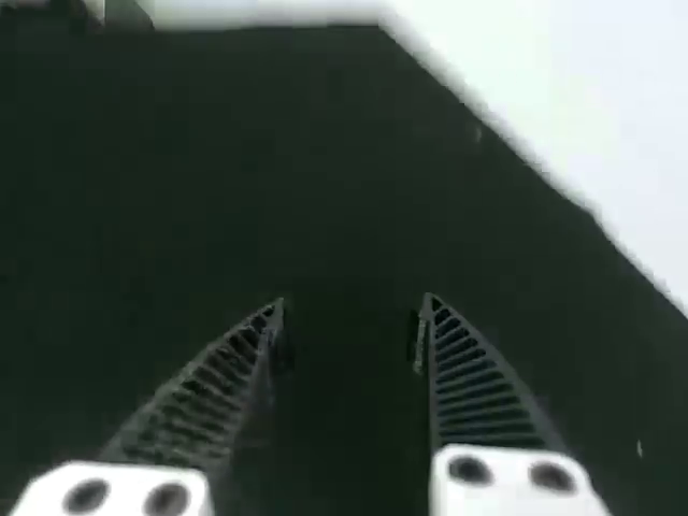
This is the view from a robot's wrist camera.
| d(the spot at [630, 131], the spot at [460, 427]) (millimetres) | 306 |
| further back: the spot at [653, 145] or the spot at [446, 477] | spot at [653, 145] |
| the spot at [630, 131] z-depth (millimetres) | 319 |
